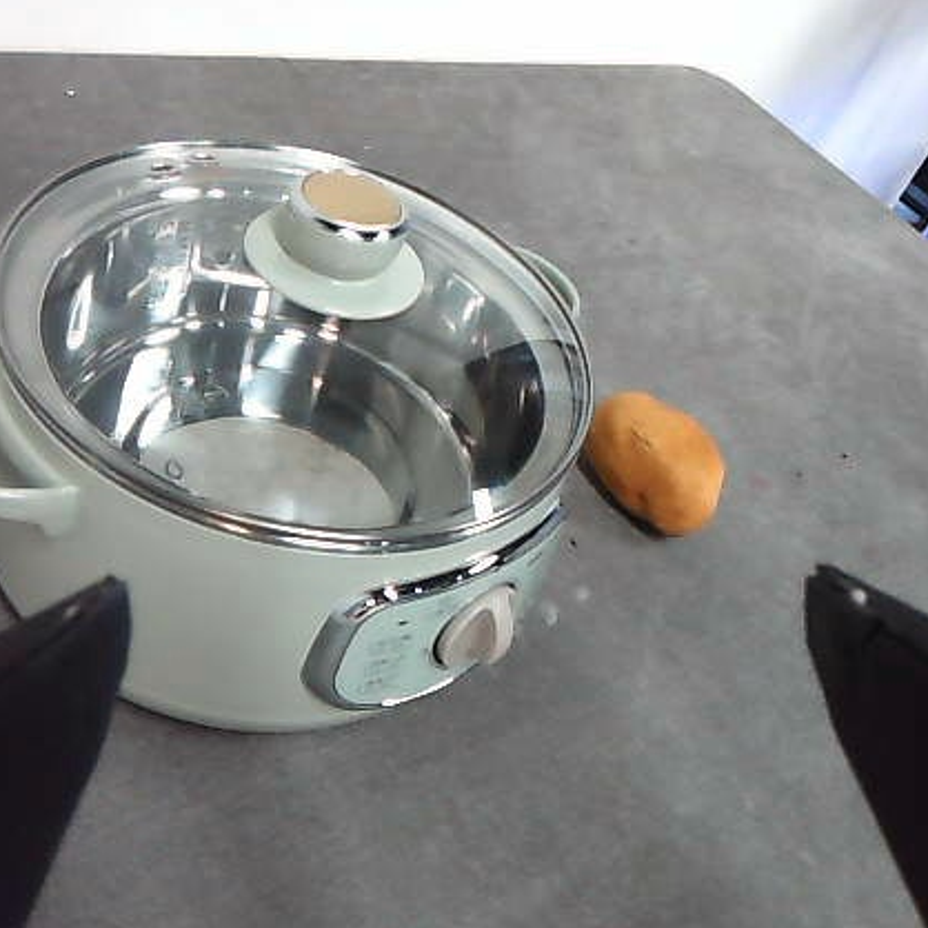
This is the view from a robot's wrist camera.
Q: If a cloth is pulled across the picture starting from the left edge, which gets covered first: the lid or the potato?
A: the lid
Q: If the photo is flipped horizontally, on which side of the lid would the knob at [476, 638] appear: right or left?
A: left
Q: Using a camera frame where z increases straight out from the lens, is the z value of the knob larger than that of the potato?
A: no
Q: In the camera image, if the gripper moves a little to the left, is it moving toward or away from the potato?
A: away from
